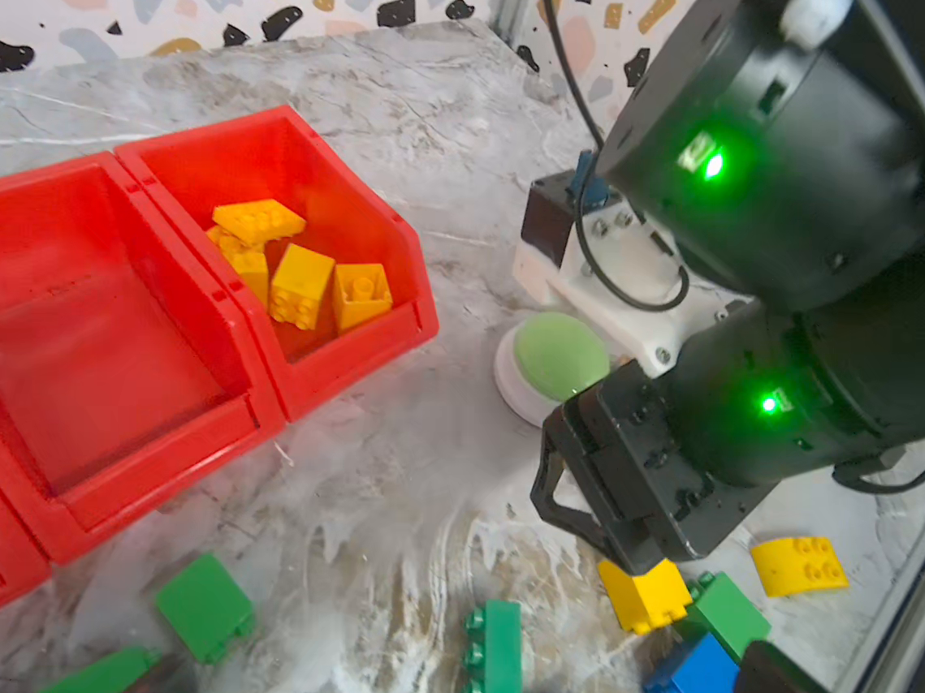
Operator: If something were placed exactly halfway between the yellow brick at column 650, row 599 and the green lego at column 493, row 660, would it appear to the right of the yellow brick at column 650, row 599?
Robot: No
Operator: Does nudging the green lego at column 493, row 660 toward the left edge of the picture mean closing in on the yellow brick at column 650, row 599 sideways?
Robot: No
